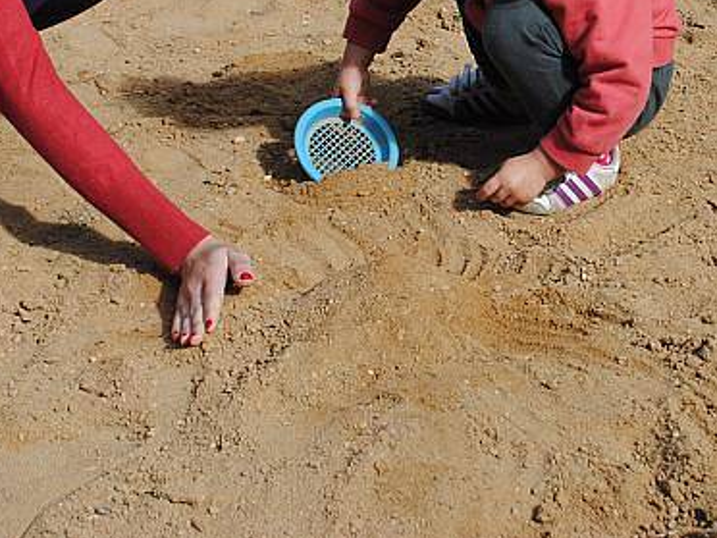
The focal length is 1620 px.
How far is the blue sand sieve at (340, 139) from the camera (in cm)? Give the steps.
Edges: (293, 139), (397, 139)
True span: about 22.9 cm
Apparent span = 397 - 293 = 104 px
Depth = focal length * true span / apparent span = 1620 * 22.9 / 104 = 356.7 cm
